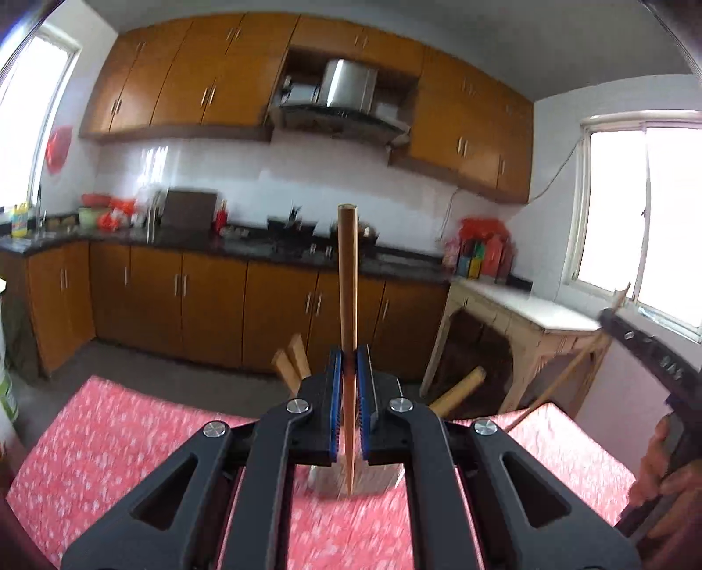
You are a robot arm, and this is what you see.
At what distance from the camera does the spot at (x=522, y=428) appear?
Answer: approx. 511 millimetres
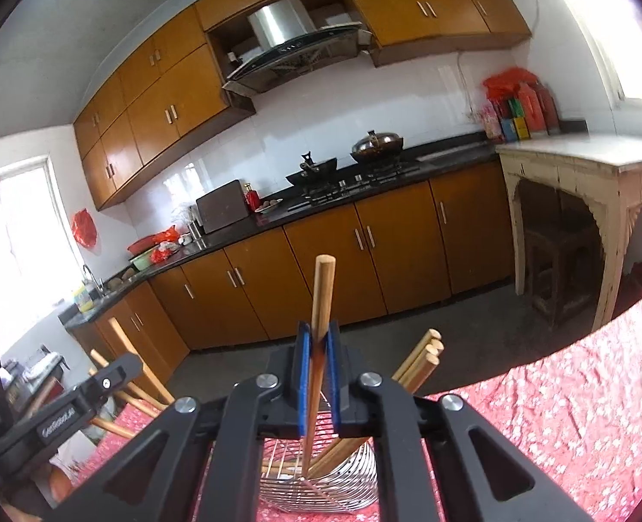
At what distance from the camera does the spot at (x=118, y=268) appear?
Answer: approx. 1894 millimetres
